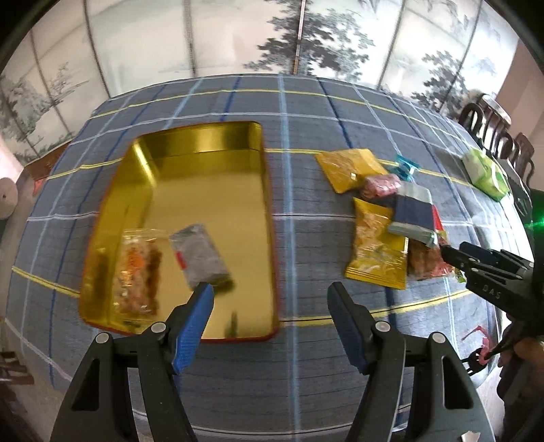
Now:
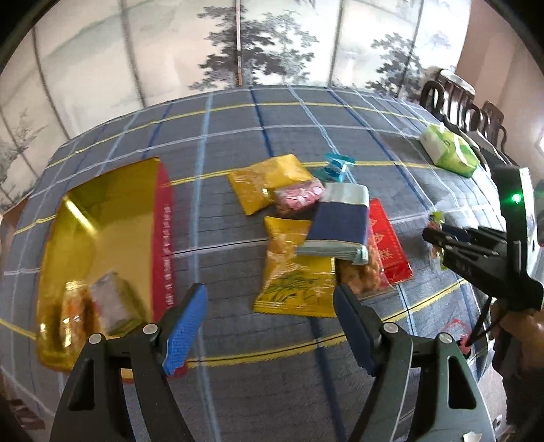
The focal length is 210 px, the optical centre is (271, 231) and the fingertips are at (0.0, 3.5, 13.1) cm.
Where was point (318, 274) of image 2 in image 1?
[396, 252]
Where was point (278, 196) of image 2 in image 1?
[369, 182]
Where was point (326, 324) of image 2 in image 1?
[398, 295]
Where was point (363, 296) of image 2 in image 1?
[424, 276]
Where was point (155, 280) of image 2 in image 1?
[270, 236]
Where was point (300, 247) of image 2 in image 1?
[392, 225]
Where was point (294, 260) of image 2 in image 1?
[378, 237]
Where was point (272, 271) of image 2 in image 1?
[363, 243]
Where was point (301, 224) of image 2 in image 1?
[382, 210]
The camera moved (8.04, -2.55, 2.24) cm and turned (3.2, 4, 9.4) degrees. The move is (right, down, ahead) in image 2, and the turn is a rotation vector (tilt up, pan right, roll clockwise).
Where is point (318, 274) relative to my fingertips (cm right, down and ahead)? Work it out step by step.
In image 1: (396, 252)
Lens distortion: too large to triangulate
Depth ≈ 17.9 cm
Right of the camera ≈ 4.2 cm
Down from the camera ≈ 3.8 cm
From the fingertips = (right, down, depth) - fingertips = (4.2, 3.8, 17.9) - (0.0, 3.5, 13.1) = (4.2, 0.3, 4.8) cm
Between the fingers? no
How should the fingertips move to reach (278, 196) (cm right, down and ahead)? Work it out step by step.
In image 1: (369, 182)
Lens distortion: too large to triangulate
Depth ≈ 20.7 cm
Right of the camera = (x - centre x) · depth / focal length = (278 - 271) · 20.7 / 210 = 0.7 cm
Down from the camera = (y - centre y) · depth / focal length = (196 - 231) · 20.7 / 210 = -3.5 cm
From the fingertips = (right, down, depth) - fingertips = (0.7, -3.5, 20.7) - (0.0, 3.5, 13.1) = (0.7, -7.0, 7.6) cm
Between the fingers? no
